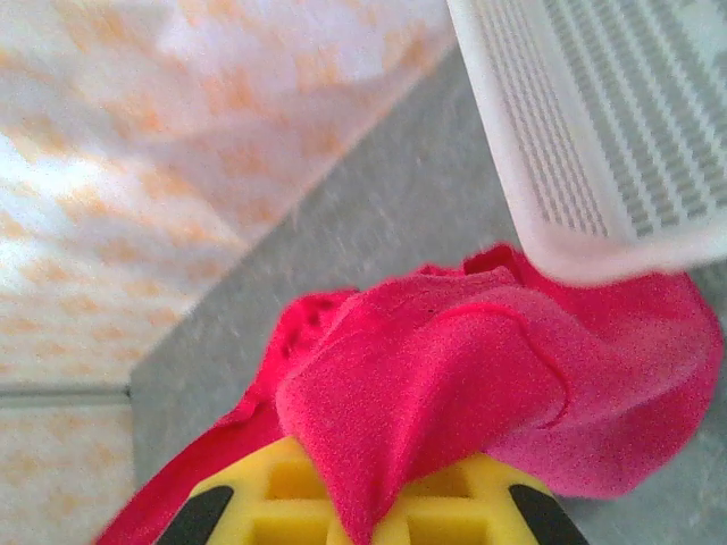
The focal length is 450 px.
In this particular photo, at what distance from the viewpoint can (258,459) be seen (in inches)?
2.81

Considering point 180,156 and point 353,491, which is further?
point 180,156

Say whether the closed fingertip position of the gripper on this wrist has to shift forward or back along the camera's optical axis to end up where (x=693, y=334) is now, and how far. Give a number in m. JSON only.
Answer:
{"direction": "forward", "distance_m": 0.136}

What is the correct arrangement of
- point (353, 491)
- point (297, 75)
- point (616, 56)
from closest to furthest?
point (353, 491) < point (616, 56) < point (297, 75)

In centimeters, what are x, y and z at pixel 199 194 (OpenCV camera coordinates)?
(-20.8, -9.2, 54.7)

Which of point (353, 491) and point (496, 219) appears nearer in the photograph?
point (353, 491)

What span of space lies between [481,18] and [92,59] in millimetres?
329

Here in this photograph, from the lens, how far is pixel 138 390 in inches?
32.73

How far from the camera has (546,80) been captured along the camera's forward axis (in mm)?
350

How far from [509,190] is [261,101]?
306 mm

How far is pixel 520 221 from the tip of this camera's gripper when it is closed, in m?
0.204

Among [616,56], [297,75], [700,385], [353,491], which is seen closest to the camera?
[353,491]

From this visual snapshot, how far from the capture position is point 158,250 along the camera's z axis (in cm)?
60.7

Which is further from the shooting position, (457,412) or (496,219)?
(496,219)

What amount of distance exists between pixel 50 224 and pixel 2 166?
9.1 cm

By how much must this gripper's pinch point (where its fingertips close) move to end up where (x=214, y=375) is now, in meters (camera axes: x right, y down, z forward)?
(-0.231, 0.124, 0.568)

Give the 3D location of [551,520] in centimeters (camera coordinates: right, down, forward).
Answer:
(2.3, 3.2, 5.6)

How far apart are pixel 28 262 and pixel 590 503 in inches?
25.81

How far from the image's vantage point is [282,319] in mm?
530

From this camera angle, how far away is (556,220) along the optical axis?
274 millimetres

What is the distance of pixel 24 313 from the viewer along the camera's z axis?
0.633 metres

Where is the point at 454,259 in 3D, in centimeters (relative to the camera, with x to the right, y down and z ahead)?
(8.1, -0.9, 41.7)

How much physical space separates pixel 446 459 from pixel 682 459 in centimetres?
28.9

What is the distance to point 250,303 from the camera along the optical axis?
0.630 m

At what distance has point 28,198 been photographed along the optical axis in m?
0.478

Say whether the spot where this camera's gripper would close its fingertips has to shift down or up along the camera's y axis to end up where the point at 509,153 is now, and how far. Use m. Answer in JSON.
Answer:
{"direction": "up", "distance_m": 0.108}

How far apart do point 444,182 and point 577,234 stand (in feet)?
0.598
